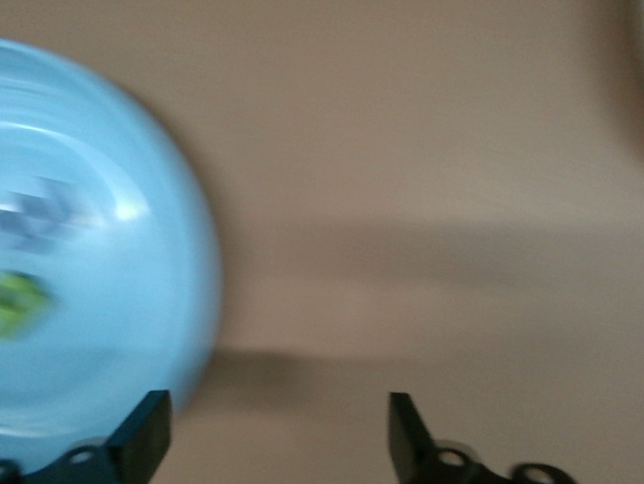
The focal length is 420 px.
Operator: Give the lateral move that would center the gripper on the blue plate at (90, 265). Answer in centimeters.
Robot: left by 8.8 cm
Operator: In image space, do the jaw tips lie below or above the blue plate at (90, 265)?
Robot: below
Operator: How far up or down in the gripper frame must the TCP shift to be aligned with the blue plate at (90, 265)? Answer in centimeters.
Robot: up by 5.8 cm
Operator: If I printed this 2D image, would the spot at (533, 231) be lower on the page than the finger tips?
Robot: no
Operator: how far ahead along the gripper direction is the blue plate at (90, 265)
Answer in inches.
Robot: 1.2 in
